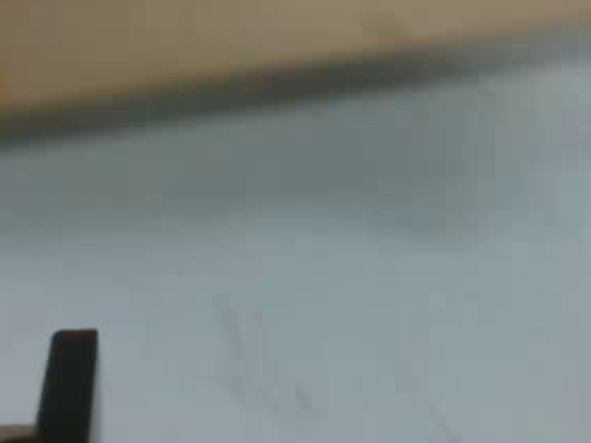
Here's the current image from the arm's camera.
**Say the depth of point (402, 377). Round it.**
around 27 cm

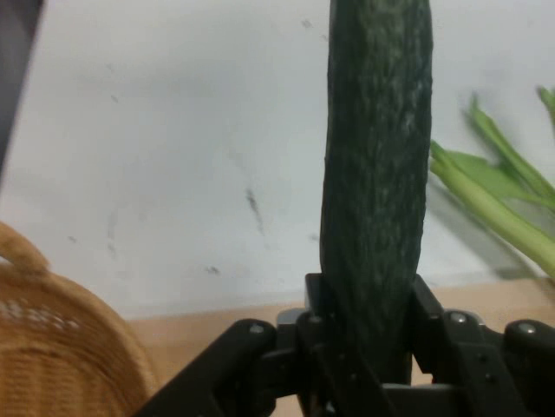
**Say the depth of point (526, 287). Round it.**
around 38 cm

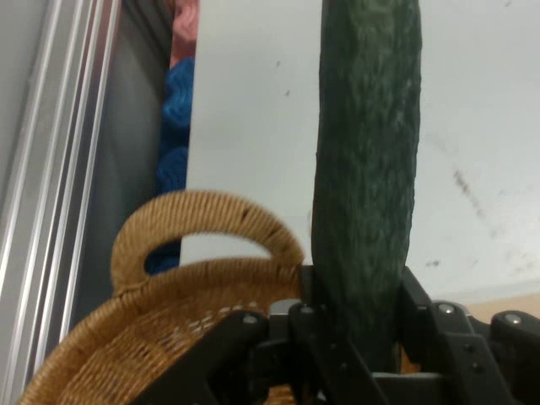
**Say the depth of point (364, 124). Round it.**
around 14 cm

